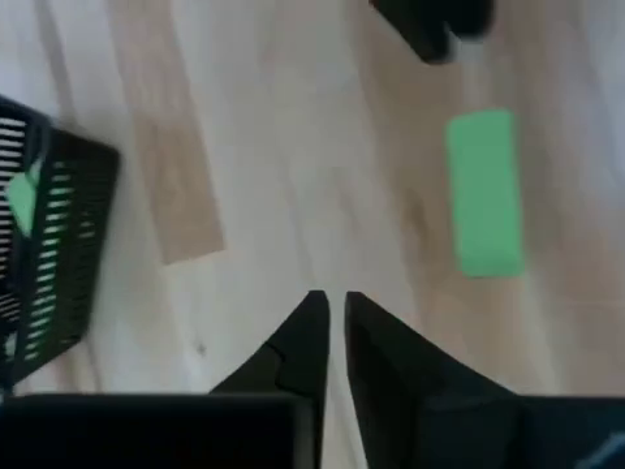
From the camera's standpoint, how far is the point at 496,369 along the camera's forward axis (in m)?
0.165

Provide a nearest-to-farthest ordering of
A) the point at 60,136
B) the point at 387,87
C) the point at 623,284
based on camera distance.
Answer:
1. the point at 623,284
2. the point at 387,87
3. the point at 60,136

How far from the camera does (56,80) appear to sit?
264 mm

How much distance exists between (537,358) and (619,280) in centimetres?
3.9

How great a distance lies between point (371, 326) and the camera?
0.083 m

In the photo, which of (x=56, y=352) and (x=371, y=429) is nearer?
(x=371, y=429)

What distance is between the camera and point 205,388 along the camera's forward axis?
0.230 m

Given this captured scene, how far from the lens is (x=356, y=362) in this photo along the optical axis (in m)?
0.088

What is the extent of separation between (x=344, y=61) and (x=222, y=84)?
0.065 m

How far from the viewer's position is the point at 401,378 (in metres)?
0.063

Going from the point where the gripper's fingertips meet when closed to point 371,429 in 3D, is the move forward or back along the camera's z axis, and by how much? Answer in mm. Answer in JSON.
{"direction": "back", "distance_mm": 31}

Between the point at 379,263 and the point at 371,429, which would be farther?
the point at 379,263

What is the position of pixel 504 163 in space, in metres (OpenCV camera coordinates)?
(0.070, -0.026, 0.157)

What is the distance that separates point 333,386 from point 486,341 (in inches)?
2.79

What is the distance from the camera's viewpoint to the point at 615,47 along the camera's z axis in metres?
0.142

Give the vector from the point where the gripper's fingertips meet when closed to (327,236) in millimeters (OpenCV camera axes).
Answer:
(0, -18, 82)

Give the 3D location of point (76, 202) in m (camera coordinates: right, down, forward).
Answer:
(-0.130, -0.017, 0.226)

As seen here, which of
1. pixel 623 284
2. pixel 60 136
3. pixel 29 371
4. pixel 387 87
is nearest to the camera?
pixel 623 284

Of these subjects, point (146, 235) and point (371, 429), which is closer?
point (371, 429)

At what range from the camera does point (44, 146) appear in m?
0.197

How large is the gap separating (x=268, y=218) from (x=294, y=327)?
126mm

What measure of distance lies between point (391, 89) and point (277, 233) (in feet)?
0.269

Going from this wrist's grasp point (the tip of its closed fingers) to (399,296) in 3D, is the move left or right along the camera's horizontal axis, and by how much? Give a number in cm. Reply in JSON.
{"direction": "right", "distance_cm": 3.0}

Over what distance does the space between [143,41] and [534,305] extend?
232 millimetres

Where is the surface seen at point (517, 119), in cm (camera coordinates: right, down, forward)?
(7.4, -4.2, 15.6)

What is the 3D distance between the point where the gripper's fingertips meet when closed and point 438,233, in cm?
7.8

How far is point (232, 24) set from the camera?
205mm
